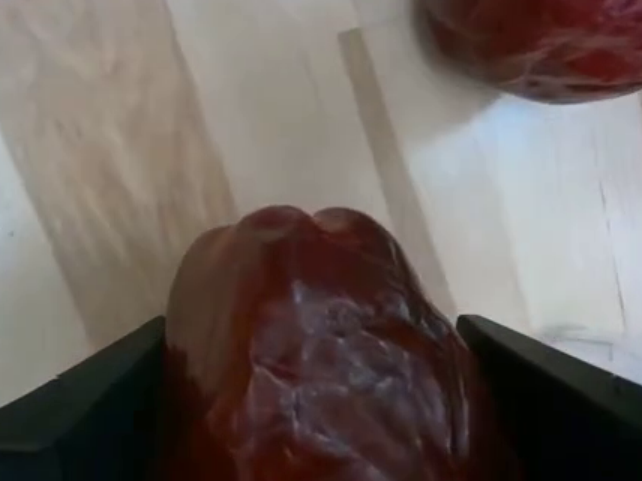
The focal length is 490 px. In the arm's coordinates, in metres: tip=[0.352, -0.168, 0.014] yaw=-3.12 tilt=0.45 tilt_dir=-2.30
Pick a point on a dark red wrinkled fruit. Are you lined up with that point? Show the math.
Dark red wrinkled fruit: pixel (314, 384)
Going straight down, the gripper lands at: (325, 338)
Offset right in the image ≈ -0.016 m
Offset up in the image ≈ 0.000 m
Image right, in the arm's axes = (cos(yaw), sin(yaw)) = (cos(-3.12), sin(-3.12)) = (-1.000, -0.022)
Image up, in the arm's axes = (-sin(yaw), cos(yaw)) = (0.022, -1.000)
Move = offset right × image right + offset up × image up = -0.016 × (-1.000, -0.022) + 0.000 × (0.022, -1.000) = (0.016, 0.000) m
Target = tip + move = (0.352, -0.168) + (0.016, 0.000) = (0.368, -0.168) m
Distance to move = √(0.016² + 0.000²) = 0.016 m
Lined up (within 0.02 m)? 0.016 < 0.02, so yes
